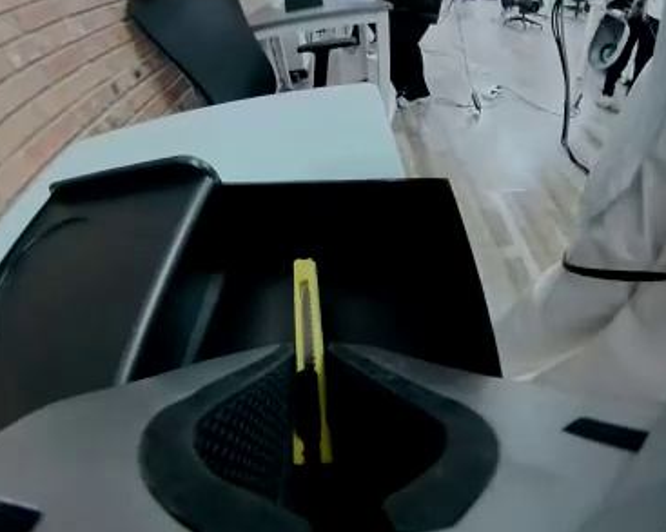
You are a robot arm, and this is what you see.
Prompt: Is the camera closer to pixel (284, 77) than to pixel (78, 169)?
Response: no

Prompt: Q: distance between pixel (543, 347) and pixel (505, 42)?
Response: about 336.1 cm

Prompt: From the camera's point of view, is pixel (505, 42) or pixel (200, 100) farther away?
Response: pixel (505, 42)

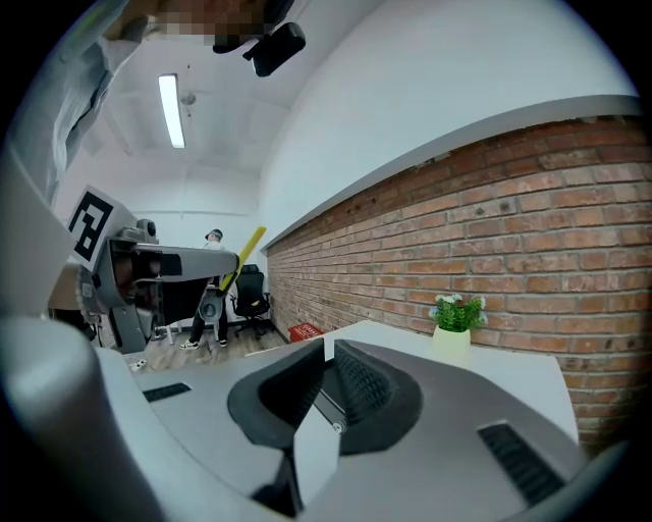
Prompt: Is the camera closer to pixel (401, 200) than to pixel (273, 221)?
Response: yes

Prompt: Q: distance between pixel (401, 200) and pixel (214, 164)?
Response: about 421.2 cm

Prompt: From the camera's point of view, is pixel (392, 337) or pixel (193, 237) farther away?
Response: pixel (193, 237)

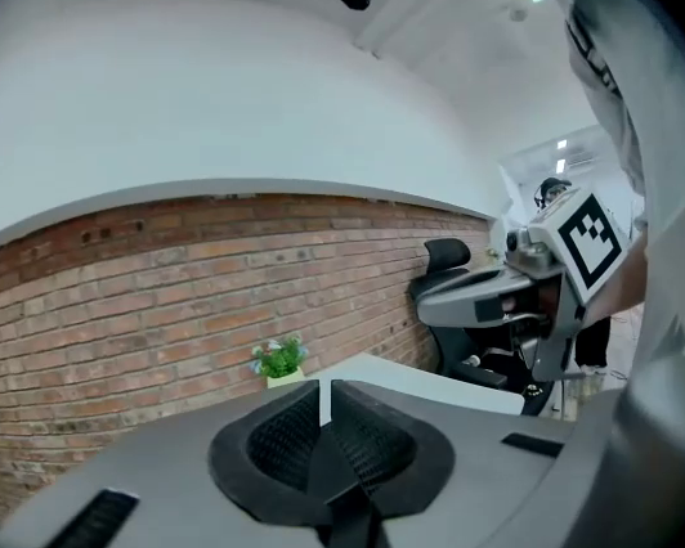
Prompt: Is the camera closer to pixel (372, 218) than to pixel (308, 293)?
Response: no

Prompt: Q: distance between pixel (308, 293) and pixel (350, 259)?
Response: about 27.3 cm

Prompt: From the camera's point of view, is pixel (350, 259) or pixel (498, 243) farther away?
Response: pixel (498, 243)

